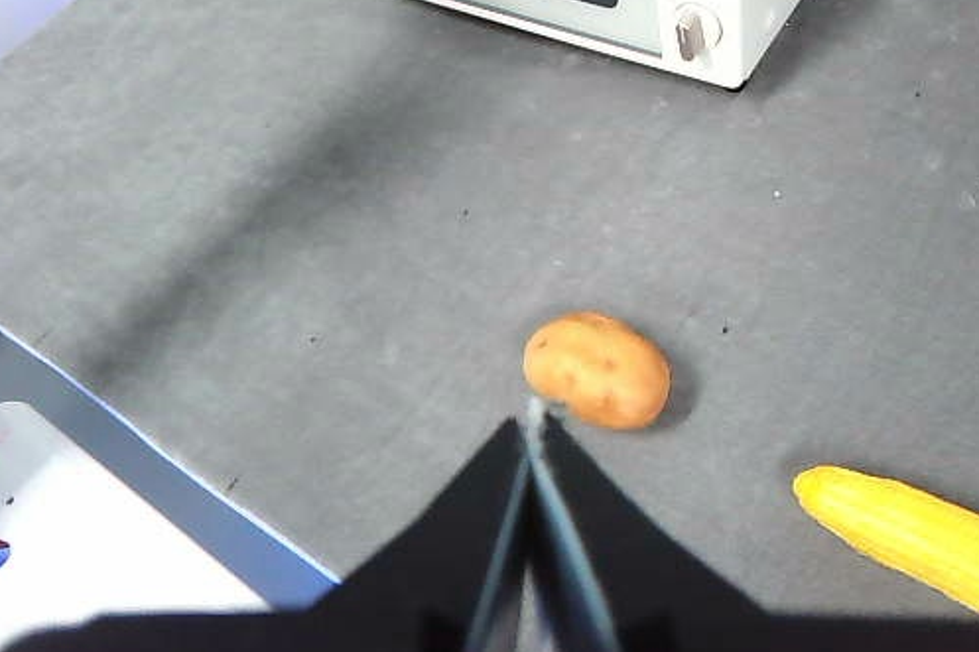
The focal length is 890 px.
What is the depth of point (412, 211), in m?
0.67
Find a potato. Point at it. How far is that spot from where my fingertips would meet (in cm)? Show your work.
Where the fingertips would meet: at (533, 437), depth ≈ 13.4 cm
Potato: at (586, 359), depth ≈ 50.9 cm
Forward = object depth - fingertip depth = 50.9 - 13.4 = 37.5 cm
Right of the fingertips ≈ 3.0 cm
Down from the fingertips ≈ 2.8 cm
Total distance = sqrt(forward^2 + right^2 + down^2) = sqrt(37.5^2 + 3.0^2 + 2.8^2) = 37.7 cm
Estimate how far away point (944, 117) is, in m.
0.62
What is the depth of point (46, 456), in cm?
60.6
